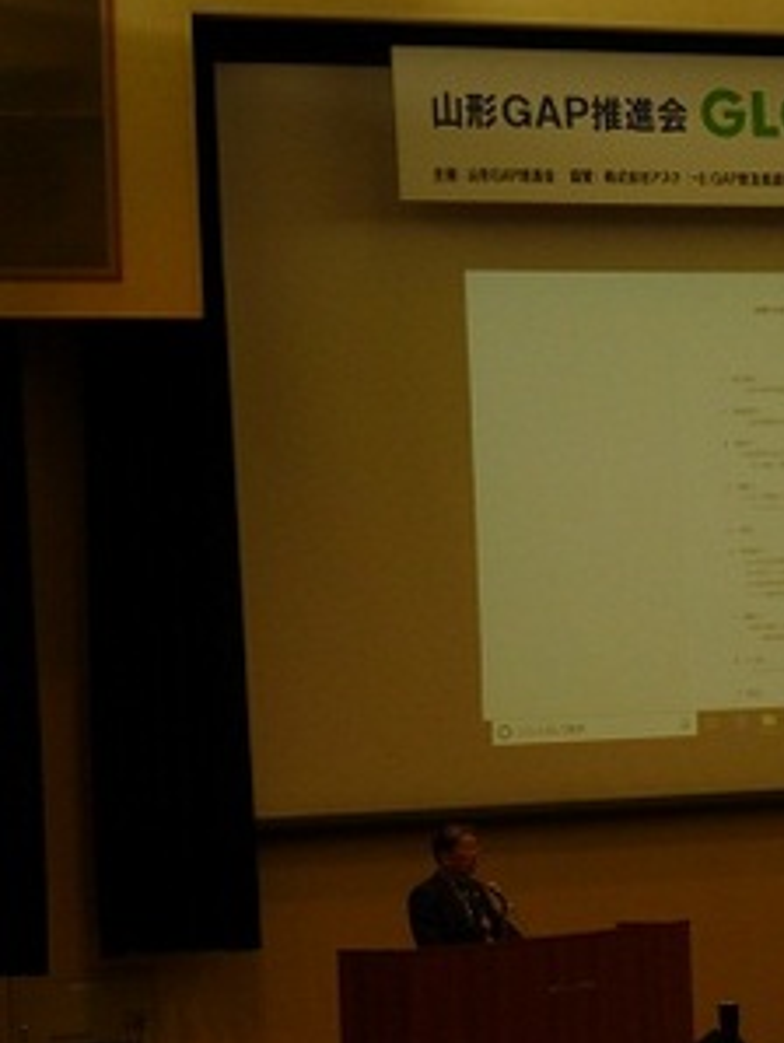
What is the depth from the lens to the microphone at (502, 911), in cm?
1398.0
